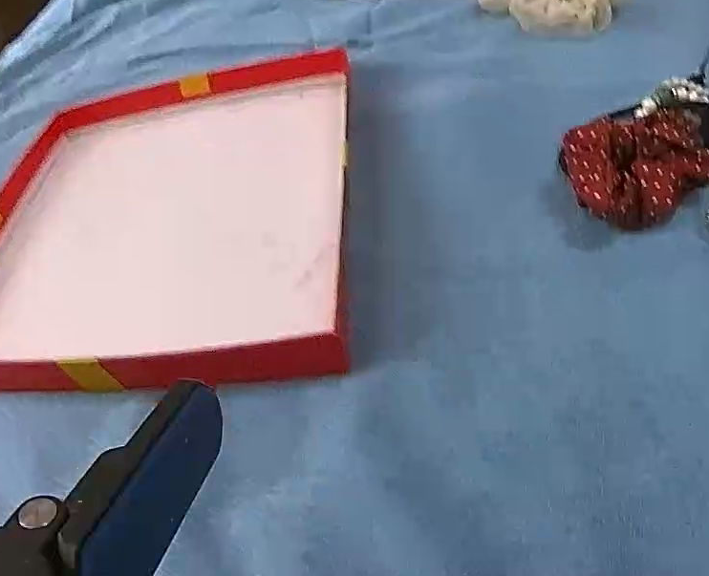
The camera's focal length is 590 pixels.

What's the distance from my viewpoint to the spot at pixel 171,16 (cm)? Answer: 61.5 cm
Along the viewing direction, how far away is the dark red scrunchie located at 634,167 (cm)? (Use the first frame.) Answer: 27.0 cm
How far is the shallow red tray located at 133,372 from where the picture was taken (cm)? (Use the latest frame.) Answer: 25.5 cm
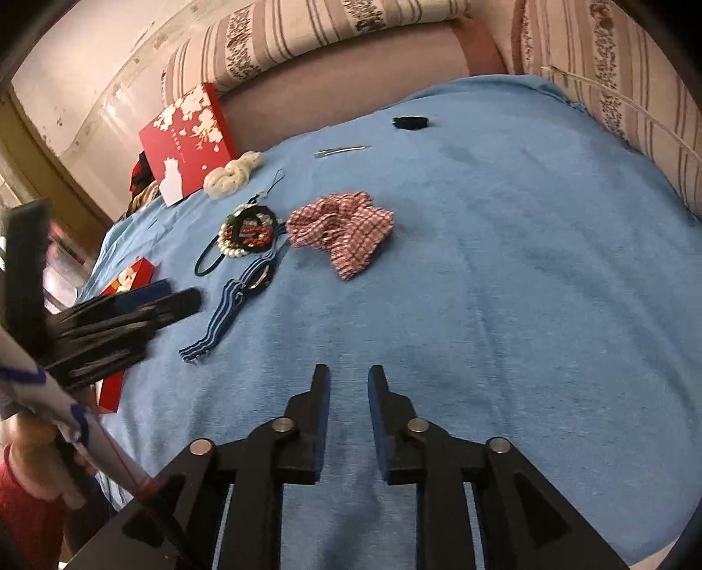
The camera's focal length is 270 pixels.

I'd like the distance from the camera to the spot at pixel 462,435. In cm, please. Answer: 12.2 cm
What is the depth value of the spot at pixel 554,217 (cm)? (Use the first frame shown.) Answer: 29.1 cm
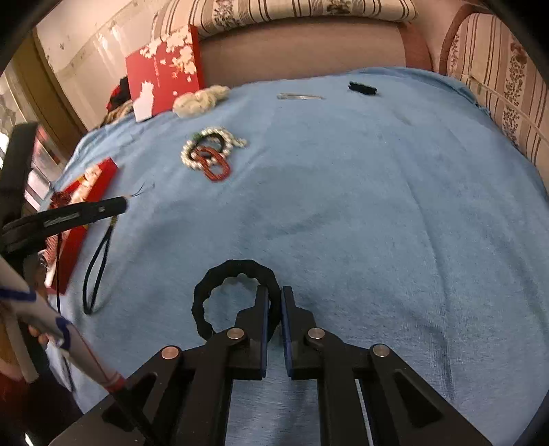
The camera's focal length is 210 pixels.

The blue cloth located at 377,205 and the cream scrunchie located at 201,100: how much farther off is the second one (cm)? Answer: 19.6 cm
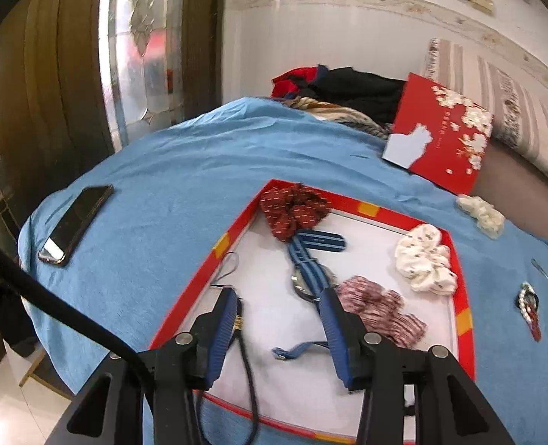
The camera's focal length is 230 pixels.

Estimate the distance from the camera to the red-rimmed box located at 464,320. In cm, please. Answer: 16.0 cm
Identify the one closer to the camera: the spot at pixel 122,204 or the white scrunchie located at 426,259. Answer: The white scrunchie located at 426,259
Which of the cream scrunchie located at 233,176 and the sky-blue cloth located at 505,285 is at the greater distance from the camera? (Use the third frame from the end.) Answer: The cream scrunchie
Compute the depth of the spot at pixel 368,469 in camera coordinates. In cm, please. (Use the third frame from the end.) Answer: 13.0 cm
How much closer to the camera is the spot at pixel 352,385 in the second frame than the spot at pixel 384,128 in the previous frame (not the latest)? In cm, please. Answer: 4.5 cm
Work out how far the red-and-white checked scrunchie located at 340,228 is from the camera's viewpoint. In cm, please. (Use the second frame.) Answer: 21.7 cm
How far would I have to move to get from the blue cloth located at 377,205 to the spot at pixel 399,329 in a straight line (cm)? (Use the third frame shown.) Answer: 9.8 cm
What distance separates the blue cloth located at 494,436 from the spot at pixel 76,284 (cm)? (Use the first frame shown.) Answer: 24.8 cm
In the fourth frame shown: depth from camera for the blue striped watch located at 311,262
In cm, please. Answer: 21.9 cm
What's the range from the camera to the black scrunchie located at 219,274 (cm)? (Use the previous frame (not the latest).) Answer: 12.6 cm
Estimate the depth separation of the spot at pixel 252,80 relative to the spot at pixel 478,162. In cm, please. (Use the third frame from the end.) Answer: 19.1 cm
